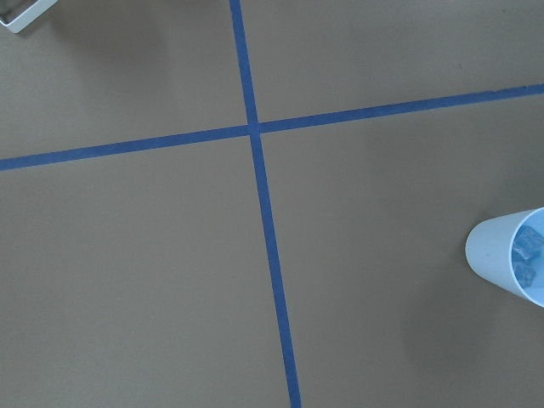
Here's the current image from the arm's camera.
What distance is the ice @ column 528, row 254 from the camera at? Its depth is about 13.6 inches.
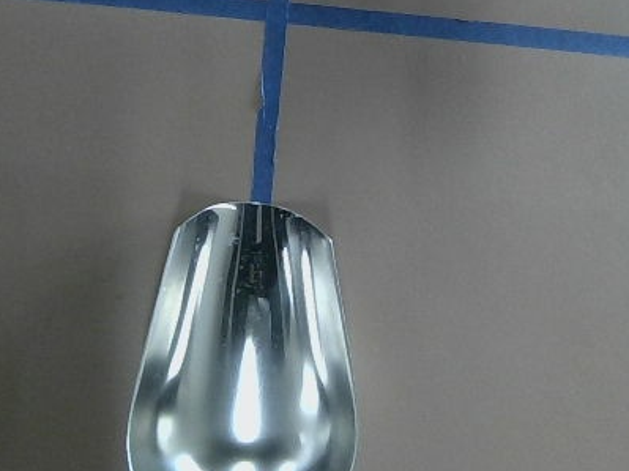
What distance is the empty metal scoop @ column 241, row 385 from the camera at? Its depth is about 12.5 inches.
